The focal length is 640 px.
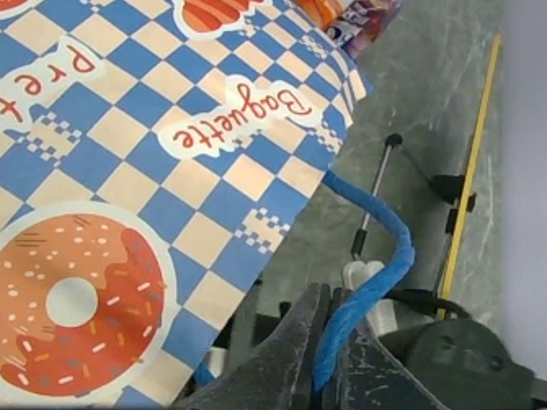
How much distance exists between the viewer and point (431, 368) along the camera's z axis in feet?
0.860

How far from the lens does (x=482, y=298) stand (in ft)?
2.788

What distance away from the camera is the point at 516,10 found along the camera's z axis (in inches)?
38.04

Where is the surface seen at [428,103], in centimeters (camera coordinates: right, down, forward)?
(19.0, -12.4, 76.8)

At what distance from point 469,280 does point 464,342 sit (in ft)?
1.914

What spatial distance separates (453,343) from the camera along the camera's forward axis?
0.882 feet

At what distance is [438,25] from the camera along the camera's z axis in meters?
0.791

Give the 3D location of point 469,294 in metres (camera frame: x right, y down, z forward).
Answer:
(0.261, 0.120, 0.823)

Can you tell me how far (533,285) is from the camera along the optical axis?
897mm

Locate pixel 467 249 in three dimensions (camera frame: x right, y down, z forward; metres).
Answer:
(0.258, 0.059, 0.824)

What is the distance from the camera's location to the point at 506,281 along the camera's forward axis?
0.928m

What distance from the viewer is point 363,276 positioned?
0.619 m

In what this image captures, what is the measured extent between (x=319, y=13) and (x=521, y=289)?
579 millimetres

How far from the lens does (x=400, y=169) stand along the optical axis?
2.354 feet
